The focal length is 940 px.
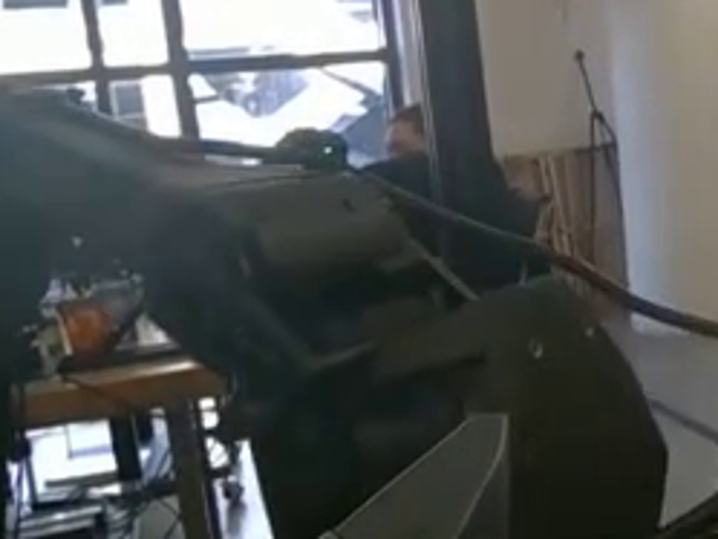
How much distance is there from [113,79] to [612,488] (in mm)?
4530

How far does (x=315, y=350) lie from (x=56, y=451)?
3148mm

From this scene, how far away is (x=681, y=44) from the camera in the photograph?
4390 mm

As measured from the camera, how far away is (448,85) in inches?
24.64

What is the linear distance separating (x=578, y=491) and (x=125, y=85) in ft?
14.854

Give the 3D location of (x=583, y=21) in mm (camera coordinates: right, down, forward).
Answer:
(1183, -1313, 4814)

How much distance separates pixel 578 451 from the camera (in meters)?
0.242

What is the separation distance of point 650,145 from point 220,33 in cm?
215.9

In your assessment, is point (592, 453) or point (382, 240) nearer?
point (592, 453)

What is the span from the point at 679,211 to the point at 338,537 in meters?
4.747

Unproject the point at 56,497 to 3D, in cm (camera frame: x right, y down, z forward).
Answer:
(-85.9, 66.6, 295.5)

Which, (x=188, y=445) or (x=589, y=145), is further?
(x=589, y=145)

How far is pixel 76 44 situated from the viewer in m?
4.499

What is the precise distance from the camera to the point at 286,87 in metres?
4.693

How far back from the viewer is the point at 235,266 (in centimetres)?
28.9

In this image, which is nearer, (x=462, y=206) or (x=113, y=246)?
(x=113, y=246)

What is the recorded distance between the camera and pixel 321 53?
473.2 cm

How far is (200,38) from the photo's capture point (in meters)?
4.623

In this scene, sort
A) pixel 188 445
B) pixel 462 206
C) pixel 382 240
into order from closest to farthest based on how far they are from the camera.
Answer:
pixel 382 240 → pixel 462 206 → pixel 188 445

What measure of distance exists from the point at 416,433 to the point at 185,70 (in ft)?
14.851

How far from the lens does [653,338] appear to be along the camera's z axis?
15.019 ft

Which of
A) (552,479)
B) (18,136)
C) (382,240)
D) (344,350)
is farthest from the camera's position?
(18,136)

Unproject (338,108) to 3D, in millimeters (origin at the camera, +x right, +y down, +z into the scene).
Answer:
(-79, -797, 4737)
